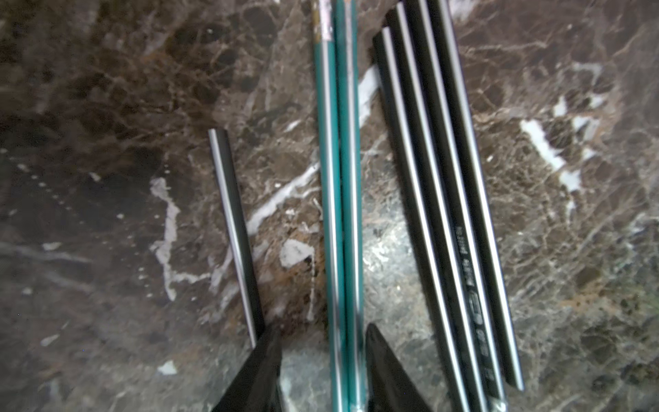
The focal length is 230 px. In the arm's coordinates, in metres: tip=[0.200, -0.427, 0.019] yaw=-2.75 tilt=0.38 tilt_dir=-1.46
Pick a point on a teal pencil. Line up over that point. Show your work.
Teal pencil: pixel (323, 36)
Where the gripper would land: (320, 329)
Offset right in the image ≈ 0.001 m
Offset up in the image ≈ 0.108 m
Image right, in the arm's axes = (cos(yaw), sin(yaw)) = (cos(-2.75), sin(-2.75)) = (-0.924, -0.382)
Image up, in the arm's axes = (-sin(yaw), cos(yaw)) = (0.382, -0.924)
Move = offset right * image right + offset up * image up = 0.001 * (-0.924, -0.382) + 0.108 * (0.382, -0.924) = (0.040, -0.100) m
Goal = tip + move = (0.200, -0.427) + (0.040, -0.100) = (0.240, -0.527) m
Distance to move = sqrt(0.040^2 + (-0.100)^2) = 0.108 m
Lined up to begin with (within 0.02 m)? 0.108 >= 0.02, so no
